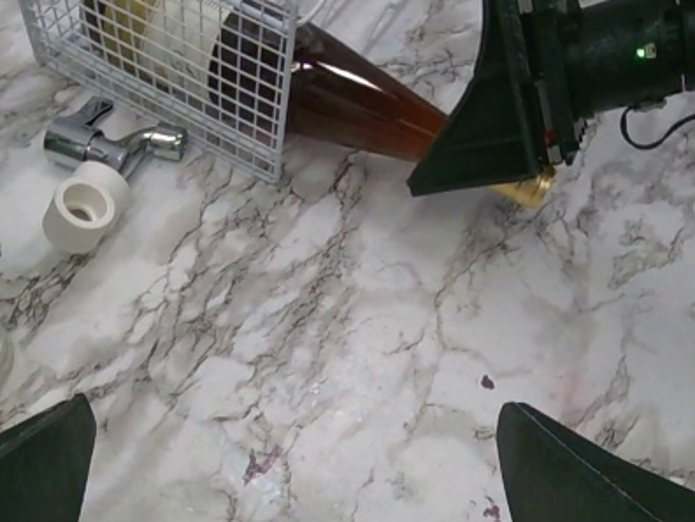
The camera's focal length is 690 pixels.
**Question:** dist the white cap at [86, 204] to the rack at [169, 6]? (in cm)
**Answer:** 13.4 cm

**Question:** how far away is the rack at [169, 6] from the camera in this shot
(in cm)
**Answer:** 41.9 cm

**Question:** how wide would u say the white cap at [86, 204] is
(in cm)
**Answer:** 3.6 cm

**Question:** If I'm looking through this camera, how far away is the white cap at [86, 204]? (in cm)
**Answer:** 39.9 cm

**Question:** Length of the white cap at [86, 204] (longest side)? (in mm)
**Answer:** 58 mm

